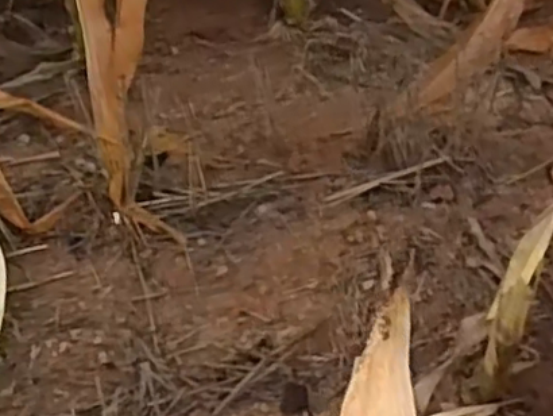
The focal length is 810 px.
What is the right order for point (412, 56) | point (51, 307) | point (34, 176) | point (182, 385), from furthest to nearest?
point (412, 56) → point (34, 176) → point (51, 307) → point (182, 385)

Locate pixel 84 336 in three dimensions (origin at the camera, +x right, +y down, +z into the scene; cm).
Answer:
(-21.3, 14.2, 89.8)

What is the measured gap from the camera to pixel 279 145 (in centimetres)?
107.2

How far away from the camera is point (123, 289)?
93.6 cm

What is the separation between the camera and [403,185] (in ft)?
3.41

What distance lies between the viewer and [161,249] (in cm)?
96.5

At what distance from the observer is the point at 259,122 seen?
1.13 meters

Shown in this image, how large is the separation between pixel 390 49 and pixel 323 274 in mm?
422

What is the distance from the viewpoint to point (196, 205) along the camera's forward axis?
3.320 feet

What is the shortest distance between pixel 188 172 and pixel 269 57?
0.956 feet

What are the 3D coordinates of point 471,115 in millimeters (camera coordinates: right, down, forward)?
(252, -120, 1043)

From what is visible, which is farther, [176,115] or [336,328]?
[176,115]

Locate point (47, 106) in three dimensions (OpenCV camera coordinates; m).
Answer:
(-0.319, -0.142, 1.120)

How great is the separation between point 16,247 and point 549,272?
25.12 inches

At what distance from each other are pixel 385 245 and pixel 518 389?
234 millimetres

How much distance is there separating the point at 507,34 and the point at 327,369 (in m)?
0.62

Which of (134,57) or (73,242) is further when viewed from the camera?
(134,57)

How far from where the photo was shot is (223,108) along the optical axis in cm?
115.7

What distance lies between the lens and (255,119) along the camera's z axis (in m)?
1.14

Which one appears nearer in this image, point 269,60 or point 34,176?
point 34,176

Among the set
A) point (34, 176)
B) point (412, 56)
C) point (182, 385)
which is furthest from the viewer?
point (412, 56)

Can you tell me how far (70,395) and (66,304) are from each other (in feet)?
0.37

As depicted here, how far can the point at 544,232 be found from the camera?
0.69 metres
